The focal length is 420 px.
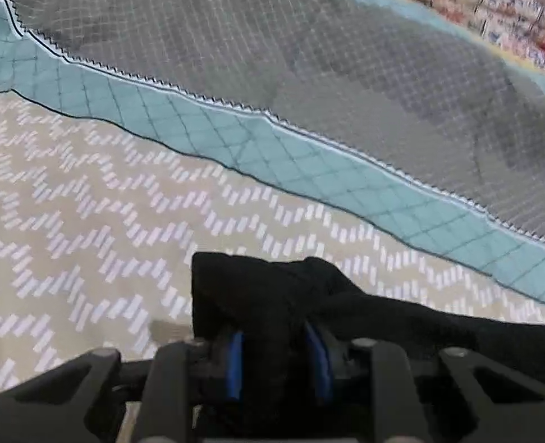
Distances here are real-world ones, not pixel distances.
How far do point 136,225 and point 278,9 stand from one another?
343 millimetres

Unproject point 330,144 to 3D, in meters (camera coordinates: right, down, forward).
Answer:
(0.053, -0.072, 0.382)

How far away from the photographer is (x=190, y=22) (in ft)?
1.46

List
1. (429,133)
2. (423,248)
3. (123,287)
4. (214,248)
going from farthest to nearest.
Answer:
(429,133) > (423,248) > (214,248) > (123,287)

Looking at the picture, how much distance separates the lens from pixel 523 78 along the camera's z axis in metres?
0.44

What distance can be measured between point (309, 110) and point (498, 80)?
24.8 centimetres

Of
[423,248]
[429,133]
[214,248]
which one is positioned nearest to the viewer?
[214,248]

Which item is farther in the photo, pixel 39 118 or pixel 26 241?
pixel 39 118

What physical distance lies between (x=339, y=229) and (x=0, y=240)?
0.23 m

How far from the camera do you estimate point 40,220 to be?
242mm

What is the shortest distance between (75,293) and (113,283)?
0.02 metres

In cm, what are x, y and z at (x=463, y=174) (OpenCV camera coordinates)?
(20.2, -5.0, 41.0)

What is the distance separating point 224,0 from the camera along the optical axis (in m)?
0.46

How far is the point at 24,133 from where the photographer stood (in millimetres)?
305

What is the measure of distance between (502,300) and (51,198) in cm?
34.8

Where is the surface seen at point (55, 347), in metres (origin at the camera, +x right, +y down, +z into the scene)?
(-0.110, 0.063, 0.185)

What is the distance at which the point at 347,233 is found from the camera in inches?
11.94

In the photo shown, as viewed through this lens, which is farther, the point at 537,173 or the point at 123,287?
the point at 537,173

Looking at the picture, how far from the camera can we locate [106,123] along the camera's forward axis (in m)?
0.33

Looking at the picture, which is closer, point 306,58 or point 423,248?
point 423,248

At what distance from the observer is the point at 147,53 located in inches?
16.65

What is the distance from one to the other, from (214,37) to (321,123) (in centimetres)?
16.8

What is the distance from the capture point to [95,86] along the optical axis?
1.222ft
